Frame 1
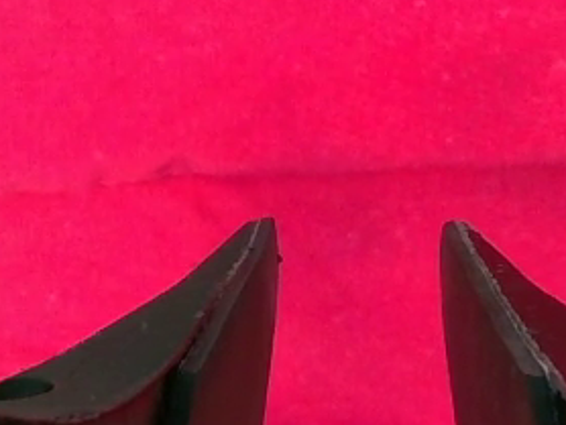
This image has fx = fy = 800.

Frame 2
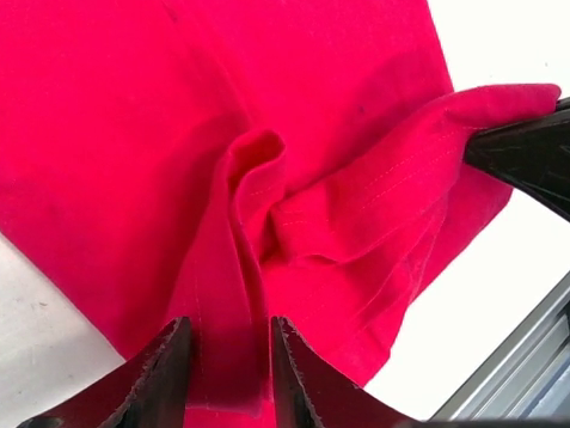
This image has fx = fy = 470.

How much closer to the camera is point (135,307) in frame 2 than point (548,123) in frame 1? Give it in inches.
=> 1.2 inches.
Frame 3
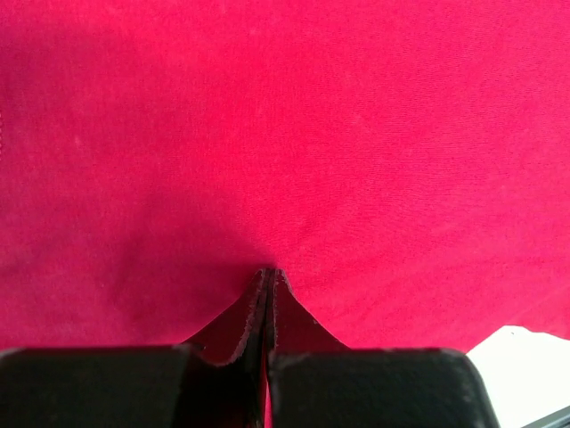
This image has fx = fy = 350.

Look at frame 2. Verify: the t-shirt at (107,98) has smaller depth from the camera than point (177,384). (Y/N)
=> N.
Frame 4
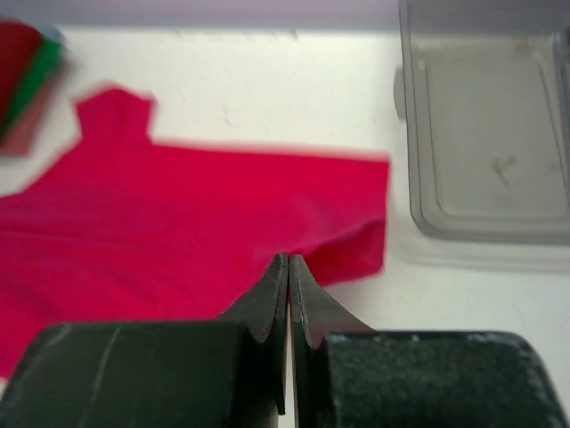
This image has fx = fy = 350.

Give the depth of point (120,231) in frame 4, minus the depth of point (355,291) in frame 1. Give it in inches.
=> 11.8 inches.
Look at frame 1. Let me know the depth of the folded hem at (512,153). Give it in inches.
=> Approximately 8.3 inches.
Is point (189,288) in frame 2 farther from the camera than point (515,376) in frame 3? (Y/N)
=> N.
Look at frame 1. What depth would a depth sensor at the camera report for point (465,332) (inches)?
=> Approximately 4.5 inches.
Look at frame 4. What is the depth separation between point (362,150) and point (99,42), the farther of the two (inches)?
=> Approximately 5.9 inches.
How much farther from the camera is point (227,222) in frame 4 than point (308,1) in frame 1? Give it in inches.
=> 12.2 inches.
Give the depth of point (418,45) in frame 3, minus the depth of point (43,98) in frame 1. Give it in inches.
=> -3.8 inches.
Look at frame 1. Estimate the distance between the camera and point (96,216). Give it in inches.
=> Approximately 9.5 inches.
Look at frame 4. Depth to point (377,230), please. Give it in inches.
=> Approximately 19.0 inches.
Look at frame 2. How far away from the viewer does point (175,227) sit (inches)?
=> Approximately 7.2 inches.
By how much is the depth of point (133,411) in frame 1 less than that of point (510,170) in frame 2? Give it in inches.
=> 5.3 inches.
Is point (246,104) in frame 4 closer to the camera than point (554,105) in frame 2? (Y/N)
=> N.
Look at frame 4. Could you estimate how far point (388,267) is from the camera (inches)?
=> Approximately 19.2 inches.
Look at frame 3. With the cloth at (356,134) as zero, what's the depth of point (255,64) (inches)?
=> Approximately -0.8 inches.
